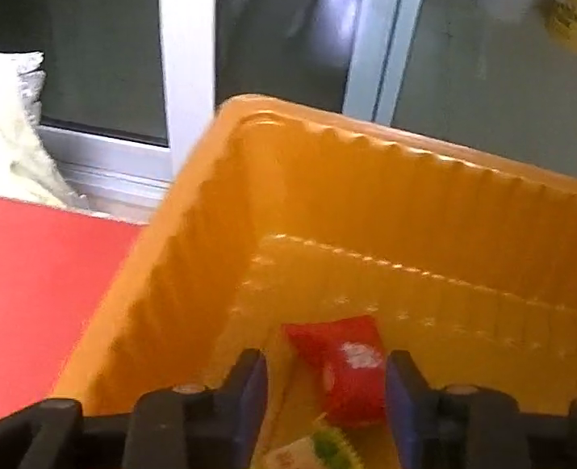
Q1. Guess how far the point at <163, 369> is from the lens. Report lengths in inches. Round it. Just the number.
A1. 9

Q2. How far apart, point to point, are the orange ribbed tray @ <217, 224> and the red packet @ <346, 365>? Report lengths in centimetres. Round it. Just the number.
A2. 8

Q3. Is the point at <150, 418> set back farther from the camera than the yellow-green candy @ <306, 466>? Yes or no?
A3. No

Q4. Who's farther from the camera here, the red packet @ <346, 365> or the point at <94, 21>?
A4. point at <94, 21>

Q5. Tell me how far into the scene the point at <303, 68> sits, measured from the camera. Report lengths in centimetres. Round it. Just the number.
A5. 103

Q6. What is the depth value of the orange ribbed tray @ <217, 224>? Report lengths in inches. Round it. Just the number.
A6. 10

